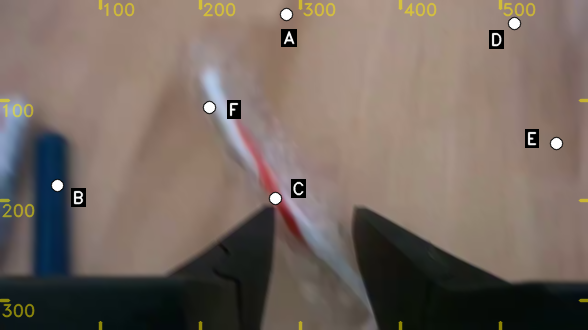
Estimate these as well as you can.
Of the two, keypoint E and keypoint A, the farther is keypoint A.
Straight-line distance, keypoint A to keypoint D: 11.0 cm.
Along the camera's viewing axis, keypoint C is 12.1 cm out.
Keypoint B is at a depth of 12.3 cm.
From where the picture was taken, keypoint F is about 13.9 cm away.
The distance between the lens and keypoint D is 14.1 cm.
